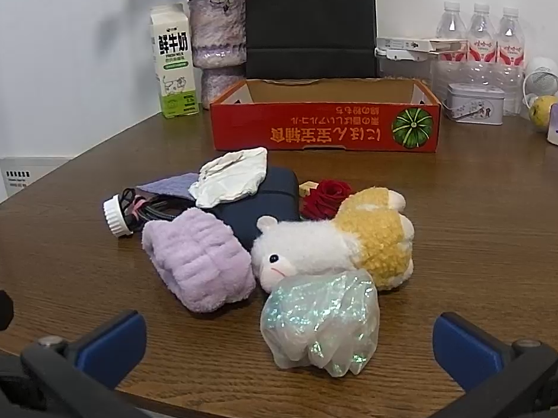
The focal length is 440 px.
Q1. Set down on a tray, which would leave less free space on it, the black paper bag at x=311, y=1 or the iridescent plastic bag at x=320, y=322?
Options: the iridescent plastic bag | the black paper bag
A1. the black paper bag

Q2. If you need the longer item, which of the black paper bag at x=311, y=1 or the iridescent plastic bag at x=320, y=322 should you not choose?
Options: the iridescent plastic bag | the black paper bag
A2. the iridescent plastic bag

